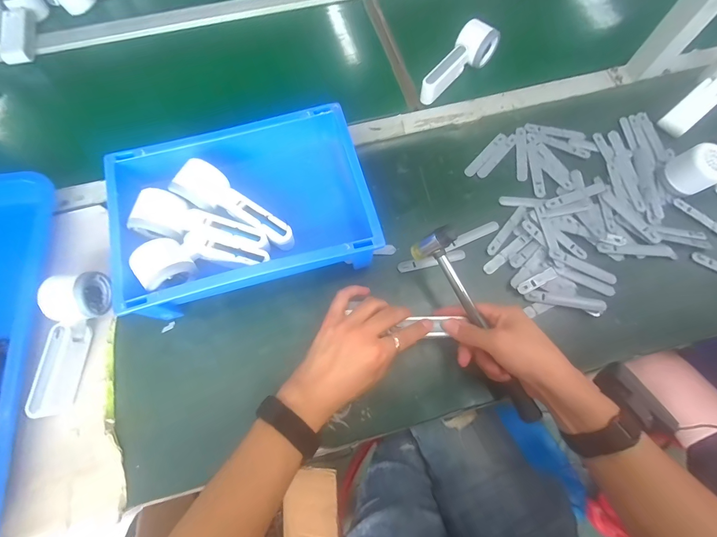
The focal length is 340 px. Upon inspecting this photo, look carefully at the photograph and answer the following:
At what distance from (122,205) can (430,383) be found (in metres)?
0.44

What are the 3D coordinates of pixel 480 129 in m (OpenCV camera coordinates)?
(0.198, -0.226, 0.543)

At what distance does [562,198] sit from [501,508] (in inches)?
17.40

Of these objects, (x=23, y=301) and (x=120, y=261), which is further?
(x=23, y=301)

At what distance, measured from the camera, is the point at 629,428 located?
1.020 ft

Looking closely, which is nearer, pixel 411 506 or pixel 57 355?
pixel 57 355

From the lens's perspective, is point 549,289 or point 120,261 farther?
point 549,289

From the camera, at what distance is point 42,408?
0.38 metres

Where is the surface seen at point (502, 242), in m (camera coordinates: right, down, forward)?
(0.203, -0.037, 0.473)

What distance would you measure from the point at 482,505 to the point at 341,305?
1.160ft

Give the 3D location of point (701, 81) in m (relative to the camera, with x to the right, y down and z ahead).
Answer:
(0.580, -0.318, 0.567)

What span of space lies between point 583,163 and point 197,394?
639 mm

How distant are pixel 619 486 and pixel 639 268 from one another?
0.966 ft

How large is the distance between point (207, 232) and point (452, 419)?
42.4cm

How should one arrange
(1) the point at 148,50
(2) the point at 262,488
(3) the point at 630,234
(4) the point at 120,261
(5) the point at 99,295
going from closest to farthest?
(2) the point at 262,488 → (4) the point at 120,261 → (5) the point at 99,295 → (3) the point at 630,234 → (1) the point at 148,50

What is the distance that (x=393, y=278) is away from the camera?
46.2cm

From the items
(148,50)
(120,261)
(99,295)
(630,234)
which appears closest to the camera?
(120,261)

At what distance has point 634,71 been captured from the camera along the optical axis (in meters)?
0.58

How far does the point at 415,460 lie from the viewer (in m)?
0.54

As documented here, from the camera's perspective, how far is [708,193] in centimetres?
48.6

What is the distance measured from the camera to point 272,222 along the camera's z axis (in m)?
0.41

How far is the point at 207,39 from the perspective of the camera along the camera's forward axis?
0.67 meters

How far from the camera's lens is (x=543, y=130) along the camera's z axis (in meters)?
0.54
